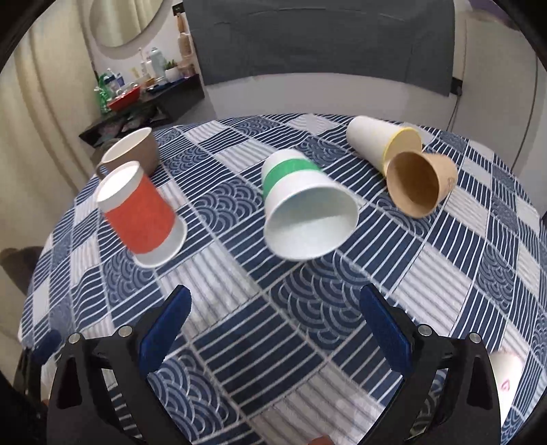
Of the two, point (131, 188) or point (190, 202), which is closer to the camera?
point (131, 188)

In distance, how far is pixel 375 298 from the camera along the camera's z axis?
0.094m

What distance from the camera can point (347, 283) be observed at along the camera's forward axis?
16.2 centimetres

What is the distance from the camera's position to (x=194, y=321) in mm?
155

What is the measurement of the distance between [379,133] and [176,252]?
0.260m

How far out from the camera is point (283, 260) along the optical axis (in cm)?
18.3

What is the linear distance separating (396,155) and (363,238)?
9.6 cm

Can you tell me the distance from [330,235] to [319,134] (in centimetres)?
21.2

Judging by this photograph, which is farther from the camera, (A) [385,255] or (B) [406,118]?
(B) [406,118]

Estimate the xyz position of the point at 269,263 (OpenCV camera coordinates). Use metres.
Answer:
(-0.002, 0.031, 0.183)

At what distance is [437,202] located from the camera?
0.155 m

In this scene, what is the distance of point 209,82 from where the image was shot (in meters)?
0.785

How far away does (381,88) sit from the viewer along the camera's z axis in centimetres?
66.8

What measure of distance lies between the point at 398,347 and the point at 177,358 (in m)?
0.156

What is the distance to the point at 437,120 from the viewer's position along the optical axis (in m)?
0.679

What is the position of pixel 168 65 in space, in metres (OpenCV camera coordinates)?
(-0.495, -0.768, 0.682)

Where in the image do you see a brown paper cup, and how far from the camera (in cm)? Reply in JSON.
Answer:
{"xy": [421, 183], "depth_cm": 19.1}

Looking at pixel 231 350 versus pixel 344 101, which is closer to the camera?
pixel 231 350

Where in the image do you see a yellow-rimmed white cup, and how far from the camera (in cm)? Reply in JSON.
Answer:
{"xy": [379, 140], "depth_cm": 20.2}
